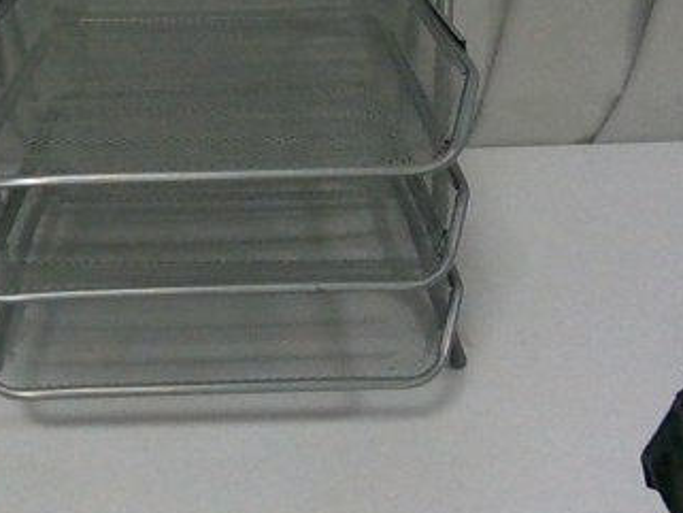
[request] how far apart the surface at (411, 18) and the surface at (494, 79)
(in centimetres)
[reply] They're about 23.0 centimetres apart.
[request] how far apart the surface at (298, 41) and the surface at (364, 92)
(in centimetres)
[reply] They're about 10.2 centimetres apart.
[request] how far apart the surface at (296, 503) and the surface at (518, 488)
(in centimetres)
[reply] They're about 11.4 centimetres apart.
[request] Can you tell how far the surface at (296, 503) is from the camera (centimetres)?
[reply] Depth: 43.5 centimetres.
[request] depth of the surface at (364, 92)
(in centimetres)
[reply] I'd estimate 63.1 centimetres.
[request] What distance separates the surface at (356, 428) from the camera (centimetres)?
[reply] 48.3 centimetres.
